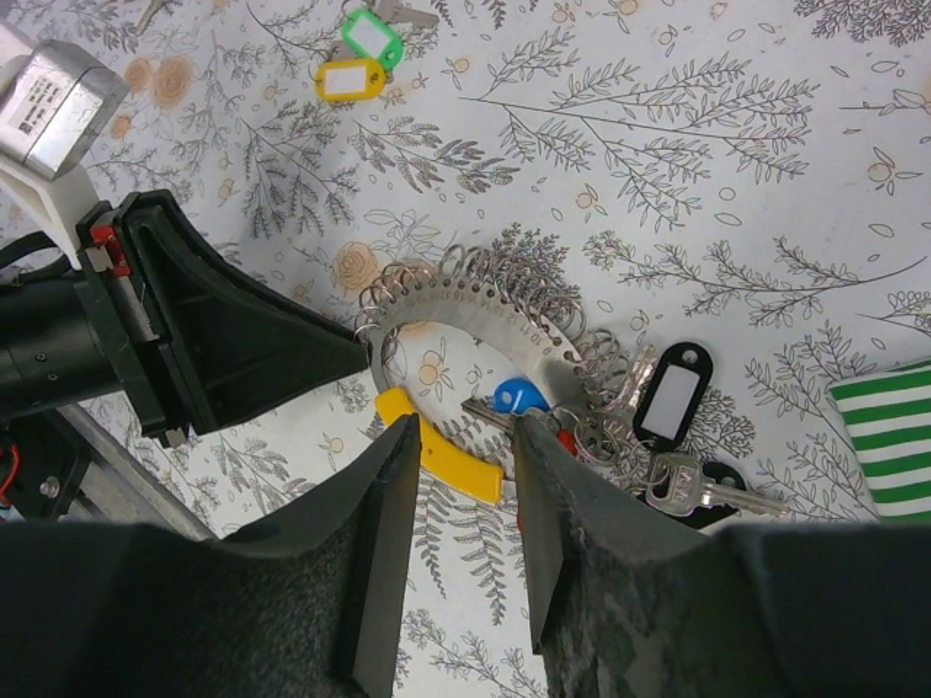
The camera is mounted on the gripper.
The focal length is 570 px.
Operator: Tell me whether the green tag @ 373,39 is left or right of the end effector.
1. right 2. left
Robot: 2
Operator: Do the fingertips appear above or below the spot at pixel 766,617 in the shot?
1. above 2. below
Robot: 1
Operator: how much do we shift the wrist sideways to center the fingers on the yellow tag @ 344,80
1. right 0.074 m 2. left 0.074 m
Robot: 2
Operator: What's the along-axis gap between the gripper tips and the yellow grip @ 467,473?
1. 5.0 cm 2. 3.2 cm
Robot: 1
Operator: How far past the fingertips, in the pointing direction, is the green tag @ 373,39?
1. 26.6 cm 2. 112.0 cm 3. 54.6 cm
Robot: 1
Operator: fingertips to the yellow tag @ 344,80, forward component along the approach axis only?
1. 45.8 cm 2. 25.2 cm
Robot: 2
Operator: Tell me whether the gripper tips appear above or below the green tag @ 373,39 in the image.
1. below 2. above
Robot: 1
